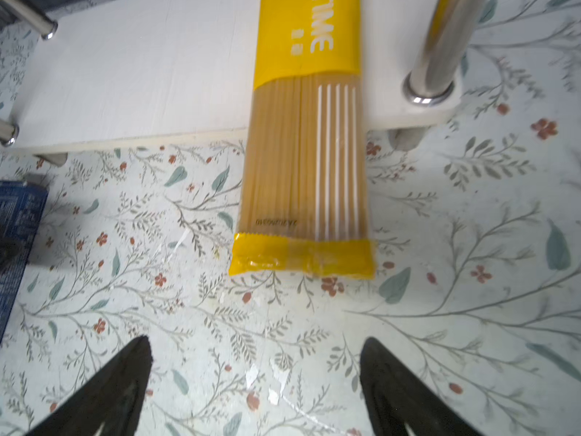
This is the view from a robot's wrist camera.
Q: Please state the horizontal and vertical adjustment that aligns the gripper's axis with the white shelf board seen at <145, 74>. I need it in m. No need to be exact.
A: Shift 0.12 metres to the left and 0.09 metres up.
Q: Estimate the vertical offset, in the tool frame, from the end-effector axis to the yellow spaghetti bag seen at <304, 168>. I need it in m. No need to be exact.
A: Go 0.04 metres up.
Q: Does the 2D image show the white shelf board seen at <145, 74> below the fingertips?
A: No.
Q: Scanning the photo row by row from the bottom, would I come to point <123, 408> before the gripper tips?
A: Yes.
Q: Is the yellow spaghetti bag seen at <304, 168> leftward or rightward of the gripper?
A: Looks like right.
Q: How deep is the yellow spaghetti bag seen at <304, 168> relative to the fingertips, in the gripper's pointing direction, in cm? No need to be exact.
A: 9 centimetres more.
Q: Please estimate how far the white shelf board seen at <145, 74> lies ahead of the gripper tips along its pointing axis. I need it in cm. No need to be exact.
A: That'd be 24 centimetres.
